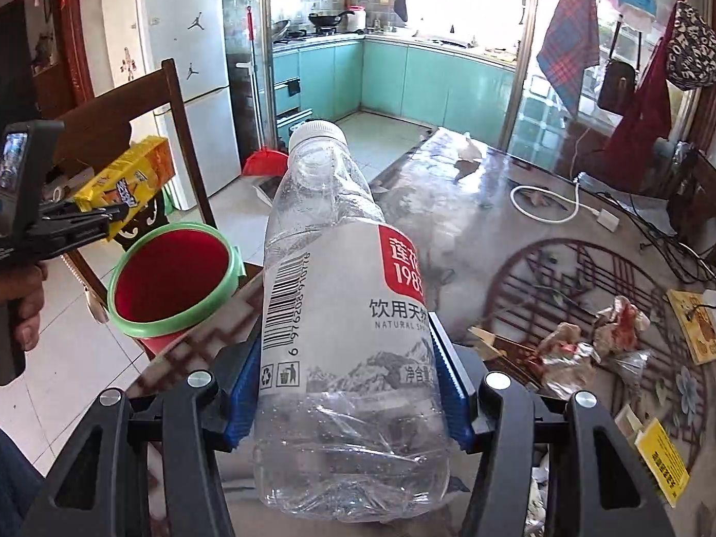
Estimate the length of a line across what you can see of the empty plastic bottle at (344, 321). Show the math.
True size ~ 5.1 cm
Opposite edges: (262, 321), (429, 321)
Size in pixels = 429 - 262 = 167 px
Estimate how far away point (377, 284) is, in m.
0.089
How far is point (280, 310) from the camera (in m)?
0.092
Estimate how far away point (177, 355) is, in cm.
27.3
